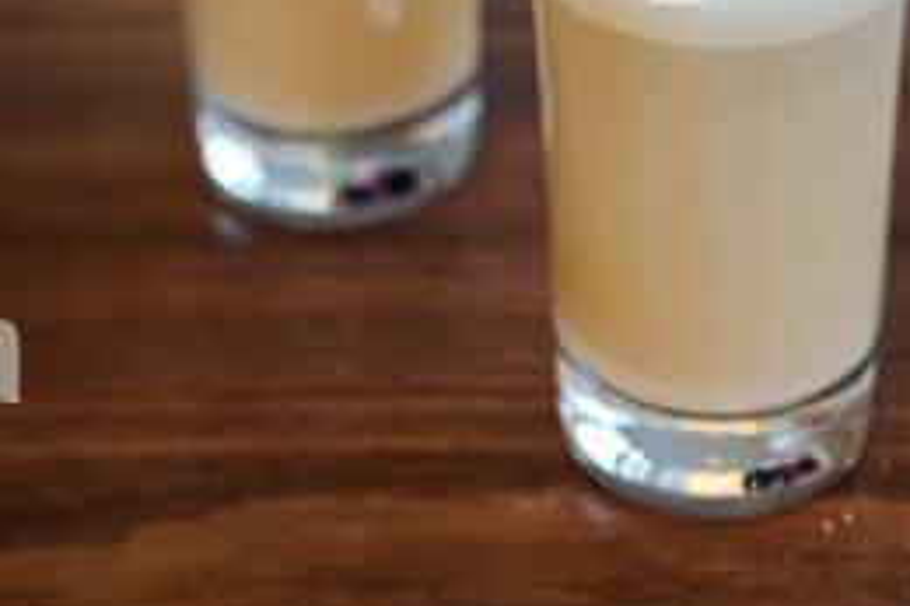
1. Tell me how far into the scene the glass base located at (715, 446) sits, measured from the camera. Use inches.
28.1 inches.
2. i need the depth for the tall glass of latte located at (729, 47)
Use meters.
0.674 meters.
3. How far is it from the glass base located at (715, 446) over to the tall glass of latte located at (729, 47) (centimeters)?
8.3 centimeters.
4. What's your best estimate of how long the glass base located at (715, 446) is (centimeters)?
5.3 centimeters.
